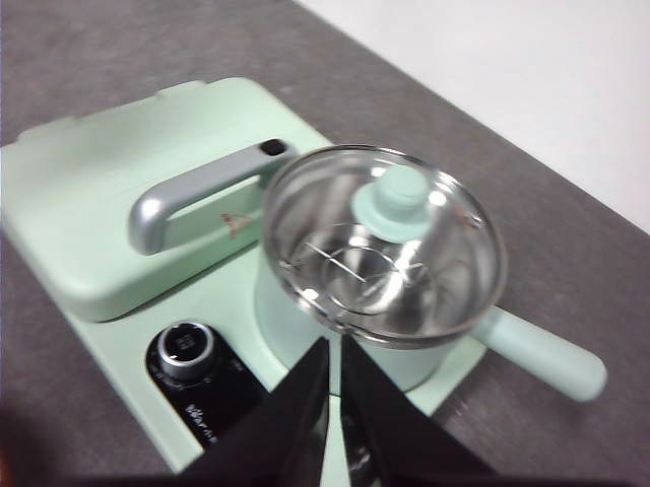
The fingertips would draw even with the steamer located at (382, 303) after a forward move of 19.2 cm.
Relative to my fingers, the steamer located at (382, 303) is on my right.
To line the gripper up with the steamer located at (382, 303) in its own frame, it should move 3.6 cm to the right and 9.2 cm down.
